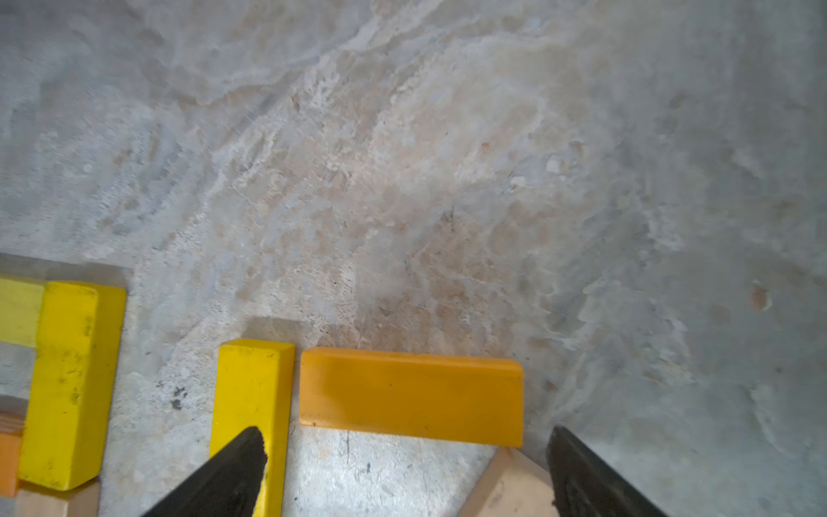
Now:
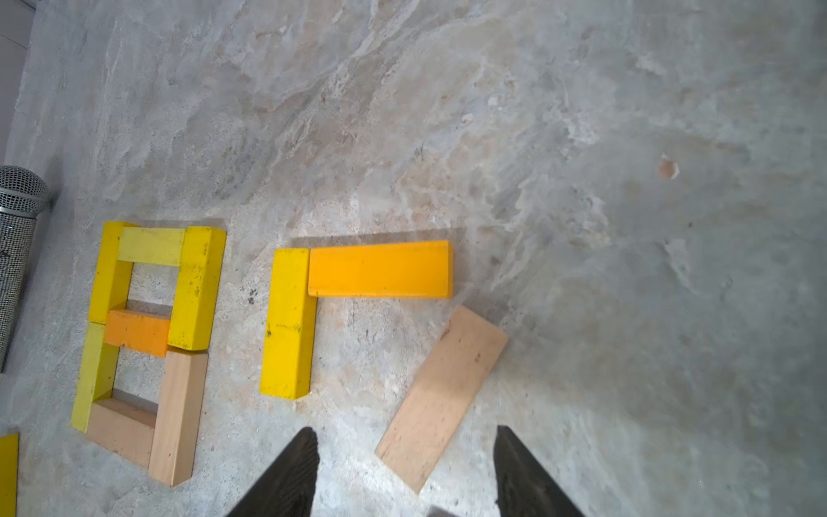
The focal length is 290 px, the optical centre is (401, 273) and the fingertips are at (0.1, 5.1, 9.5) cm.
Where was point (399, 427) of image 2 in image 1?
out of view
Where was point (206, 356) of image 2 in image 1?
[97, 487]
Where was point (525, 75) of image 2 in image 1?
[597, 139]
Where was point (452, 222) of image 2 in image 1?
[493, 327]
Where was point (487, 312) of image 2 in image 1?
[538, 453]
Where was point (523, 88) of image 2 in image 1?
[593, 156]
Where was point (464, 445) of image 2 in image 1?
out of view
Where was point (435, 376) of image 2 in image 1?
out of view
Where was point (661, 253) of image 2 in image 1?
[746, 399]
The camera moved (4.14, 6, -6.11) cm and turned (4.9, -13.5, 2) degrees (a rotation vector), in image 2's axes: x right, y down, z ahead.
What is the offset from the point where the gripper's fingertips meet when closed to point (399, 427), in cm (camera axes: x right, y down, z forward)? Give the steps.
In image 1: out of view, so can't triangulate
Depth by eye: about 15.6 cm
Right of the camera: about -0.1 cm
Down from the camera: about 7.7 cm
Offset = (right, down, depth) - fingertips = (-0.1, 7.7, 15.6) - (0.1, 5.1, 9.5) = (-0.2, 2.6, 6.1) cm
Would closing now pinch that exact spot? no
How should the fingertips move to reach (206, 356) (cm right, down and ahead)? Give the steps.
In image 1: (97, 487)
Lens distortion: small
Corrected for the turn = (97, 487) rotated by (-4.9, 13.5, -2) degrees = (207, 491)
Disparity in y = 491 - 356 = 135 px
Pixels from centre = 491 - 273 = 218 px
Depth = (focal length * move down - pixels from centre * move ahead) / disparity = (290 * 6 - 218 * (-6.11)) / 135 = (1740 - (-1331.98)) / 135 = 3071.98 / 135 = 22.8 cm
Right of the camera: about -15.3 cm
Down from the camera: about 6.0 cm
Offset = (right, down, depth) - fingertips = (-15.3, 6.0, 22.8) - (0.1, 5.1, 9.5) = (-15.4, 0.9, 13.3) cm
Would closing now pinch that exact spot? no
